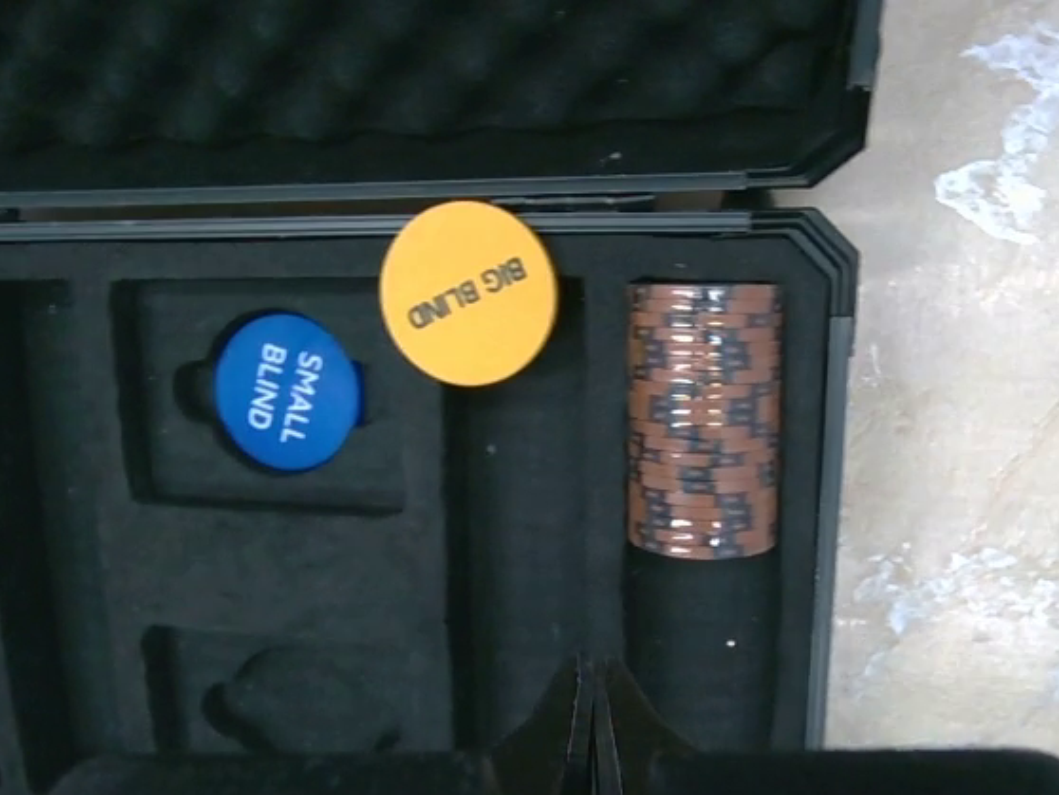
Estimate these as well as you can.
Order the yellow disc at (x=465, y=274) and the blue disc at (x=287, y=388) by distance to the camera: which is closest? Reply in plain English.
Of the yellow disc at (x=465, y=274) and the blue disc at (x=287, y=388), the shallower in depth is the yellow disc.
How much is the width of the blue disc at (x=287, y=388)? Reply in plain English.
The blue disc at (x=287, y=388) has a width of 4.8cm.
width of the yellow disc at (x=465, y=274)? Reply in plain English.
The span of the yellow disc at (x=465, y=274) from edge to edge is 4.8cm.
